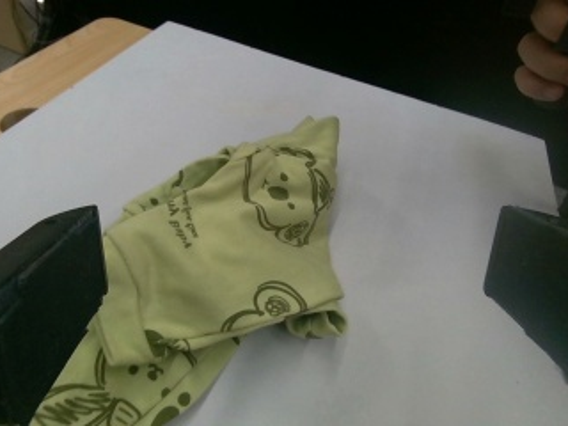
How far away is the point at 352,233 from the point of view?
323 millimetres

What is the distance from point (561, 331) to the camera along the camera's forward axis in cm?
8.0

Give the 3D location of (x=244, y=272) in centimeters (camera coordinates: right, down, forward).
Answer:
(-2.3, 3.3, 21.6)

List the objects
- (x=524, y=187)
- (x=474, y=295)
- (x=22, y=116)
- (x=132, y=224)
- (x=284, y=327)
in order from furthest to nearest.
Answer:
(x=524, y=187)
(x=22, y=116)
(x=474, y=295)
(x=284, y=327)
(x=132, y=224)

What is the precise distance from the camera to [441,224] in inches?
13.79

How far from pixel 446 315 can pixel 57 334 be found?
278mm

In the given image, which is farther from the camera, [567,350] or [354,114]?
[354,114]

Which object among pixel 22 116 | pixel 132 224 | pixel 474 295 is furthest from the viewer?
pixel 22 116

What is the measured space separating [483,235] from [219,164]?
0.24 meters

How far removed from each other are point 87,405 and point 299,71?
0.42m

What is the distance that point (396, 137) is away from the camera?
426mm

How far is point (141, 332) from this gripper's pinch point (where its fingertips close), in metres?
0.13

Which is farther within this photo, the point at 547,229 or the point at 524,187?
the point at 524,187

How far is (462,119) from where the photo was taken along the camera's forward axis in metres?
0.47

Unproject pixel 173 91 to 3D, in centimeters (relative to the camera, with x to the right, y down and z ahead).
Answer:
(-12.1, -13.2, 40.9)

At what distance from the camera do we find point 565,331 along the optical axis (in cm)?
7.9

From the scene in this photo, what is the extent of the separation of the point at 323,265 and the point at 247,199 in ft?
0.22

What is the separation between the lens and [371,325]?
0.27 metres

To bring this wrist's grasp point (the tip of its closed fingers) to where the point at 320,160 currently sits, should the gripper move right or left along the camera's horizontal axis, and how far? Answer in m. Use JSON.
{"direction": "right", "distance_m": 0.024}

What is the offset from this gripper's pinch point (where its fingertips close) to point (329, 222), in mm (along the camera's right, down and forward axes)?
(36, 6, 215)

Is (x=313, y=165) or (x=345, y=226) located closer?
(x=313, y=165)

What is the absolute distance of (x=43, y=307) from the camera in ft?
0.21

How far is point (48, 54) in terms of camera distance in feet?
1.47

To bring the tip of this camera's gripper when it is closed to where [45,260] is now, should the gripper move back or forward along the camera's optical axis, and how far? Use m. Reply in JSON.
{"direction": "back", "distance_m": 0.049}

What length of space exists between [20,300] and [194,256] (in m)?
0.15

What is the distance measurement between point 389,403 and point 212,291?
0.425ft

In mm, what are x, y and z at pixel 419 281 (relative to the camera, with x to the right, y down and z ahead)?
(103, 53, 304)
